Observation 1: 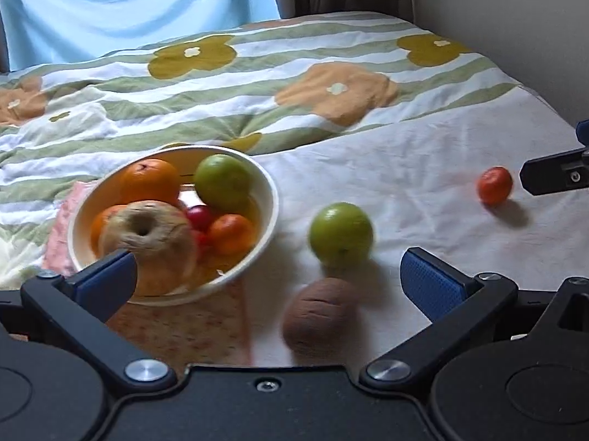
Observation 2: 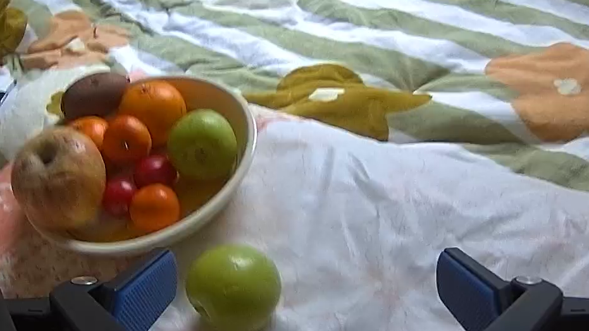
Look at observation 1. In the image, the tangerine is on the right.
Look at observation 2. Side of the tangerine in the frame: left.
